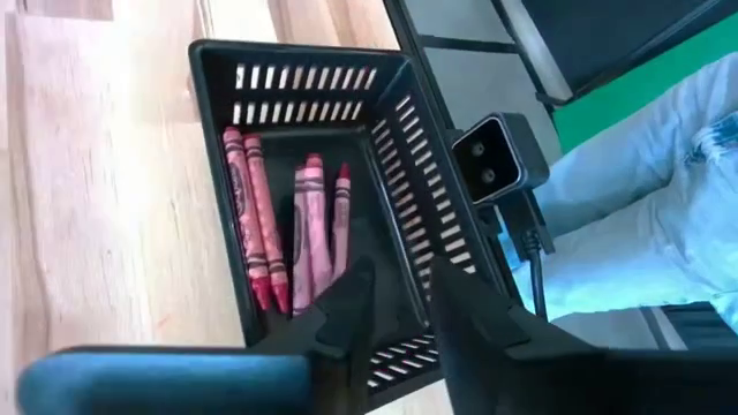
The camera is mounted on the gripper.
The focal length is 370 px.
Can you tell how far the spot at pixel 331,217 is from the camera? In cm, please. 20.4
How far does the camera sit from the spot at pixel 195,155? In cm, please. 19.0
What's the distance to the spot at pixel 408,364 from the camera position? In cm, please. 15.3
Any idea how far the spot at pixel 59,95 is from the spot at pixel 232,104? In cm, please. 8.0
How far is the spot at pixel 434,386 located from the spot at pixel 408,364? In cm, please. 5.5
